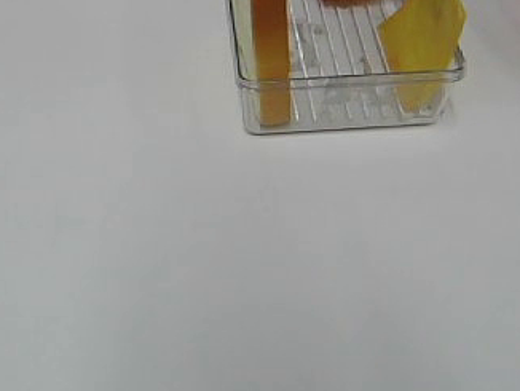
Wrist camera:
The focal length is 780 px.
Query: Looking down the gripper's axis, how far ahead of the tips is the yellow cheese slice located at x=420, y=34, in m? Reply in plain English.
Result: In the pointing direction, the distance still to close between the jaws and the yellow cheese slice located at x=420, y=34 is 0.390 m.
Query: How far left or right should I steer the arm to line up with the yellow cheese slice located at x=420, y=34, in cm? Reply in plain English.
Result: Measured left/right from the fingertips, the yellow cheese slice located at x=420, y=34 sits 12.5 cm to the right.
